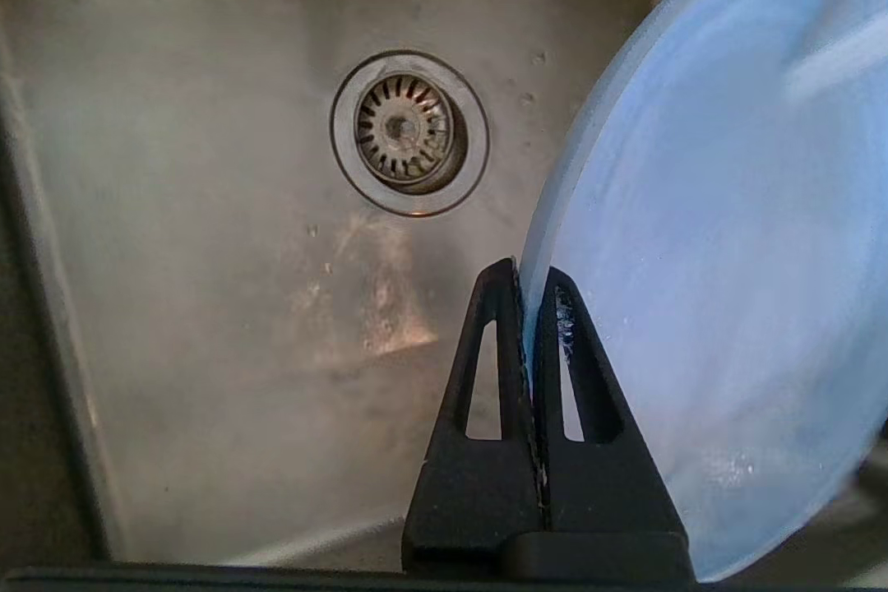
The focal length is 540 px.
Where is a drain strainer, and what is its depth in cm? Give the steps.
Pixel: (408, 112)
Endpoints: (372, 58), (447, 208)
Apparent size = √((447 − 372)² + (208 − 58)²) = 168 px
True size ≈ 11.9 cm
Depth = focal length × true size ÷ apparent size = 540 × 11.9 ÷ 168 = 38.2 cm
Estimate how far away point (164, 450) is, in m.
0.342
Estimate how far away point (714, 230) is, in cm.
16.9
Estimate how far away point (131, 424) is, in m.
0.335
